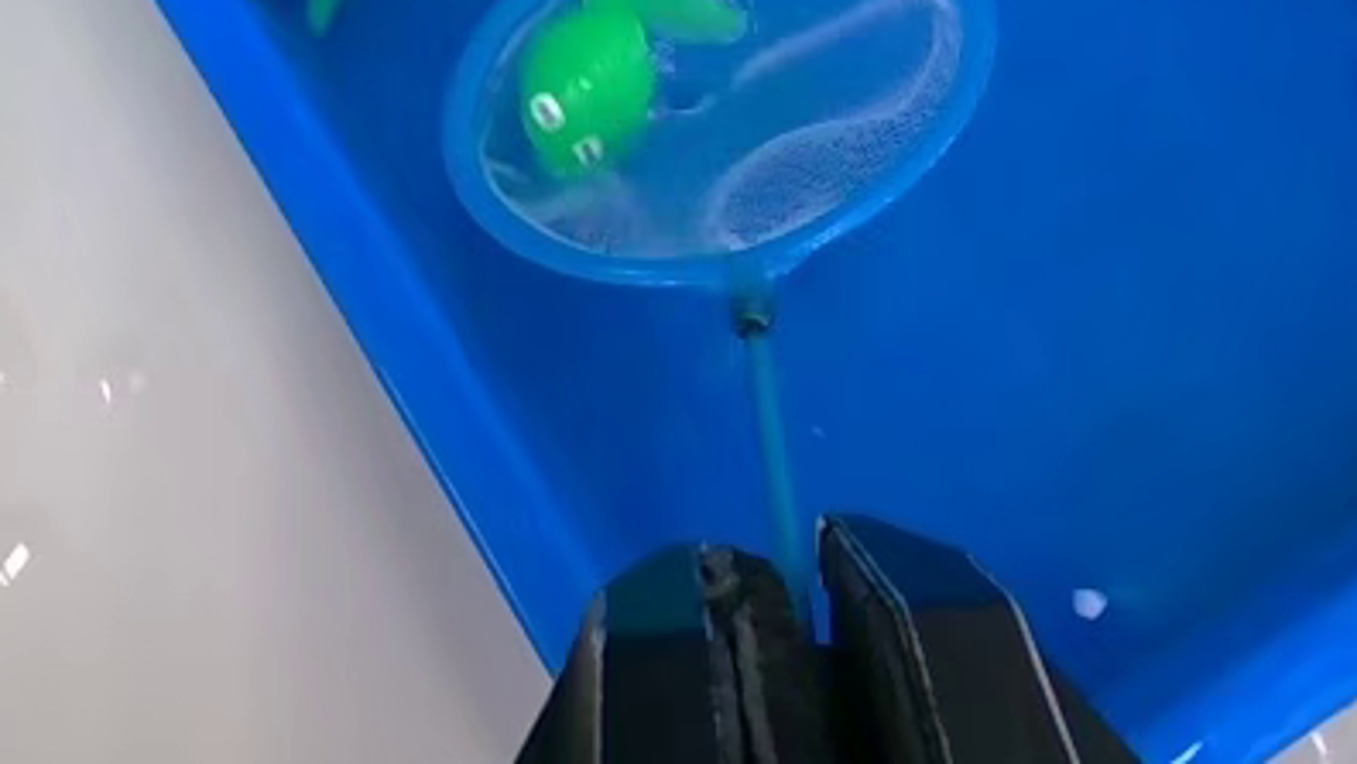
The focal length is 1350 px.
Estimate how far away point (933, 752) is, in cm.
6.5
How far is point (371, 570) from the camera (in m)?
0.231
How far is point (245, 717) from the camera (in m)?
0.228
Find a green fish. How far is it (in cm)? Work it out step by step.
Position in the image: (587, 66)
Opposite edges: (556, 18), (744, 28)
Size in pixels = √((744 − 556)² + (28 − 18)²) = 188 px
Physical size ≈ 2.6 cm
Distance = focal length × physical size ÷ size in pixels = 1350 × 2.6 ÷ 188 = 18.7 cm
